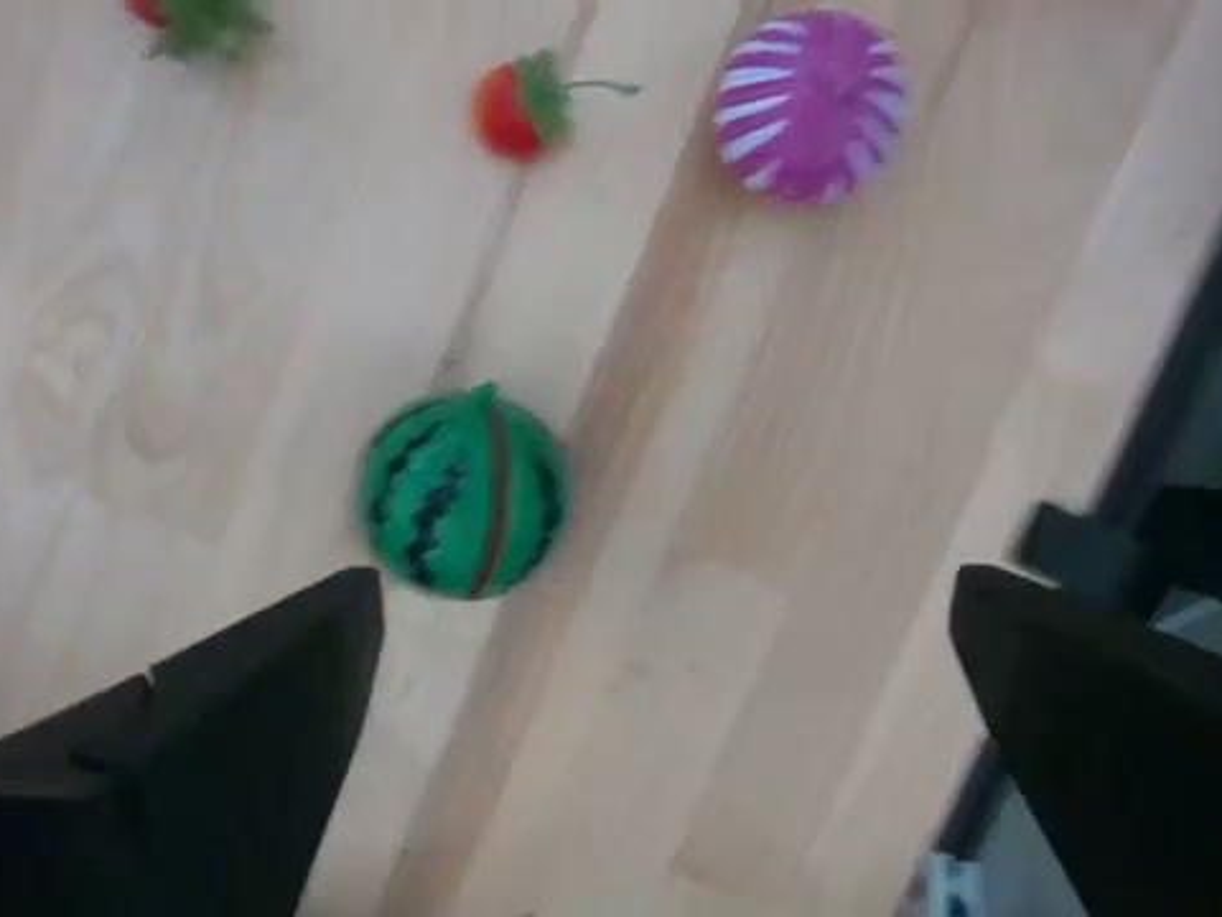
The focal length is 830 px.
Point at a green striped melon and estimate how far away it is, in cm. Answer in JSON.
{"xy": [462, 492], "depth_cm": 22.2}
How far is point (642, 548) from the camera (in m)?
0.28
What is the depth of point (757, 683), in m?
0.30
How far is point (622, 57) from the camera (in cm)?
26.0
